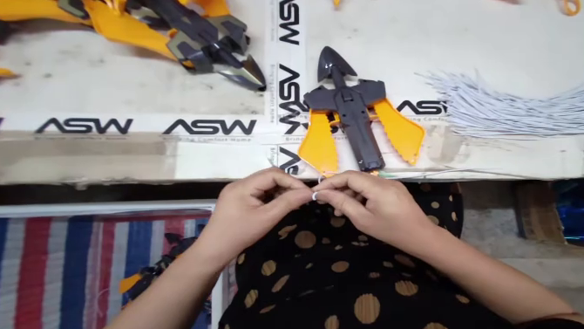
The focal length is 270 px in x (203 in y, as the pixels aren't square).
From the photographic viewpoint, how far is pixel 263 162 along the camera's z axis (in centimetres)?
36.8

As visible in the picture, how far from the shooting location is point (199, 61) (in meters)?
0.382

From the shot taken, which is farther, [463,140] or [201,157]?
[201,157]

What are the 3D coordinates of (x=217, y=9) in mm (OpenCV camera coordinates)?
(-82, -249, 407)

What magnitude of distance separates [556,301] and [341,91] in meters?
0.392

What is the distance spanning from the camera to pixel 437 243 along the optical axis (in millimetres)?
226

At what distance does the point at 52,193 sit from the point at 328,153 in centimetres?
152.9

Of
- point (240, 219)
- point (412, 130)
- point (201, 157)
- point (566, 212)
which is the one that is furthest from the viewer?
point (566, 212)

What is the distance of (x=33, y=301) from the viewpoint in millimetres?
1031

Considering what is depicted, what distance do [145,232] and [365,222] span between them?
119.9cm

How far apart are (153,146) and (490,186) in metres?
1.228

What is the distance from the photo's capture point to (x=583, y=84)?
30.9 cm

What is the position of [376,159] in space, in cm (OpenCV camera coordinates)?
(9.9, -0.8, 30.8)

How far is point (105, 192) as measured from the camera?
55.04 inches

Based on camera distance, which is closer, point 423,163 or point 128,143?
point 423,163

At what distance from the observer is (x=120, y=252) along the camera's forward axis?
1.254 metres

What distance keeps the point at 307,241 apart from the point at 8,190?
1.461m

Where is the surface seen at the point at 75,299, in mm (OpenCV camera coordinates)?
(-759, 659, 1157)

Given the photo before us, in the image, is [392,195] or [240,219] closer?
[392,195]

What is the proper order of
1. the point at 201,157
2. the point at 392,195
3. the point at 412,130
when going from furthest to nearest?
1. the point at 201,157
2. the point at 412,130
3. the point at 392,195

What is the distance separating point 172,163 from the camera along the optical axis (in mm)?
394

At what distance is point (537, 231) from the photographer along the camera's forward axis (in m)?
0.782

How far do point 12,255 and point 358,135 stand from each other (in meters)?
1.186
